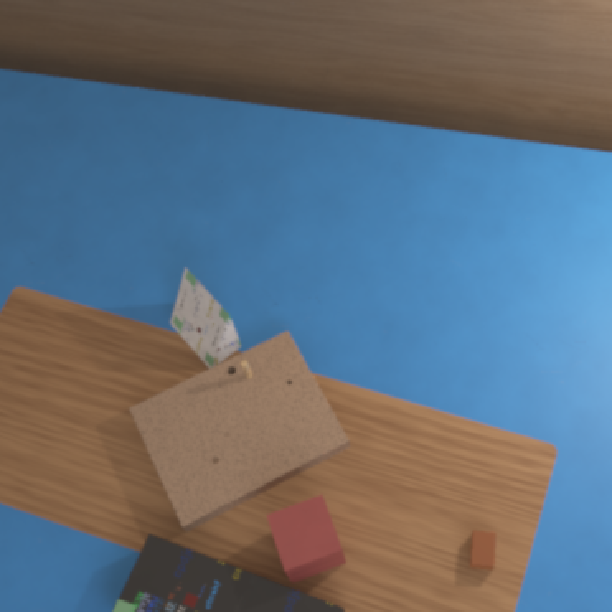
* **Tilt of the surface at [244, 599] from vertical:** 90 deg
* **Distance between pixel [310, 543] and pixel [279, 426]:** 5.7 inches
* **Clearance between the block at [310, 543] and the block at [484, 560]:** 4.9 inches
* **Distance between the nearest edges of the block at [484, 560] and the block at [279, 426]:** 6.2 inches
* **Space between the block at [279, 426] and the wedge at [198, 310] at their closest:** 0.3 inches
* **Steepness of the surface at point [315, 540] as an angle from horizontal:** 0 deg
